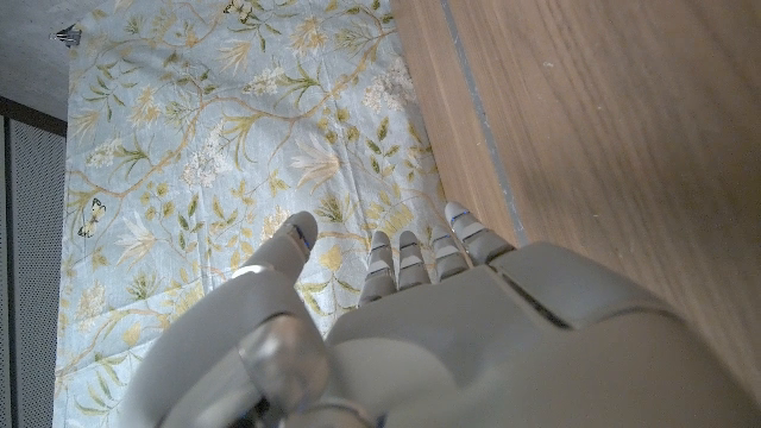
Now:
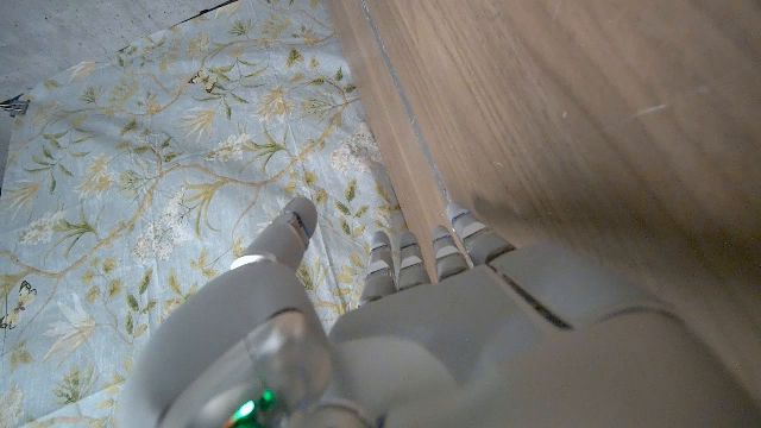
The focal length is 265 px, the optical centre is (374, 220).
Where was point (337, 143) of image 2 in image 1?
[370, 79]
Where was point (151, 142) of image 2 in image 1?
[191, 74]
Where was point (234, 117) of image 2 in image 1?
[269, 49]
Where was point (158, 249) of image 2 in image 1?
[203, 177]
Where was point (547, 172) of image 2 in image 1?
[601, 62]
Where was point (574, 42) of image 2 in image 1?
out of view
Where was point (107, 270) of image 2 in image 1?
[160, 193]
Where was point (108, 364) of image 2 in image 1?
[167, 272]
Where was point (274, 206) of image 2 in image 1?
[306, 141]
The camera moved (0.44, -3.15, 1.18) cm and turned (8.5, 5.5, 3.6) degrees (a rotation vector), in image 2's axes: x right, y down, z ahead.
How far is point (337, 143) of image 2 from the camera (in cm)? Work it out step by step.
Match in image 1: (370, 79)
Lens distortion: small, but non-square pixels can throw off triangulation
Depth ≈ 57.7 cm
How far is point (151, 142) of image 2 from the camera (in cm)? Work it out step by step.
Match in image 1: (191, 74)
Lens distortion: small, but non-square pixels can throw off triangulation
Depth ≈ 62.6 cm
